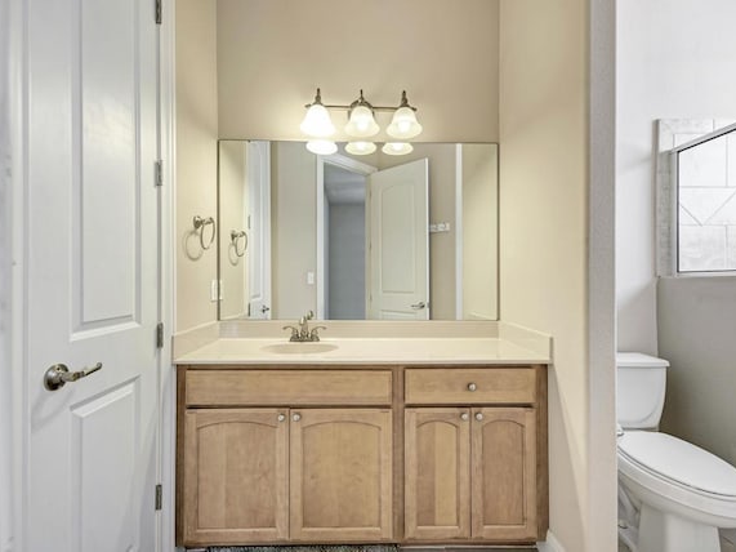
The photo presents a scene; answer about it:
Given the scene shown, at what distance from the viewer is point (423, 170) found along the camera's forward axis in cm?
223

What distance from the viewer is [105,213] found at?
1.20 m

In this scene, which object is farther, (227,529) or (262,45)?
(262,45)

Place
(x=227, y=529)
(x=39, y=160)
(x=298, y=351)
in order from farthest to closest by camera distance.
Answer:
(x=298, y=351) > (x=227, y=529) > (x=39, y=160)

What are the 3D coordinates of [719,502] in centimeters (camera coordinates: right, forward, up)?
(122, 142, -79)

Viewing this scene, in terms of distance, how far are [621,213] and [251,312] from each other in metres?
2.09

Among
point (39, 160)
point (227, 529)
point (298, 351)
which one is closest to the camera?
point (39, 160)

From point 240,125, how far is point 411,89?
948 mm

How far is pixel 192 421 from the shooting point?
1.63 metres

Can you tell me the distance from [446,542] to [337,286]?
4.20 ft

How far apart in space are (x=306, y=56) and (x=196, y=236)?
3.75 feet

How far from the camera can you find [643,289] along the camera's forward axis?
2229 mm

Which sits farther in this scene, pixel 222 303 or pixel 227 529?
pixel 222 303

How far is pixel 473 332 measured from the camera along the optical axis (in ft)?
7.24

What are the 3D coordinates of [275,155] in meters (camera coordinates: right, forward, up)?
(-0.51, 2.20, 0.66)

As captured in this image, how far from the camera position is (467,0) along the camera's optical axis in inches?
85.9

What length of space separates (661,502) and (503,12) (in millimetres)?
2346

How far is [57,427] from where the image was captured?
3.30 ft

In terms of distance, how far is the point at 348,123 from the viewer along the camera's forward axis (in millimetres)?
2176

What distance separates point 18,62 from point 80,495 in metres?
1.09

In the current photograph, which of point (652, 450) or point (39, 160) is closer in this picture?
point (39, 160)

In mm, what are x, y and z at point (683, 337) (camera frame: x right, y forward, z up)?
(1601, 2072, -310)

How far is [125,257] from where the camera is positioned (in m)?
1.31
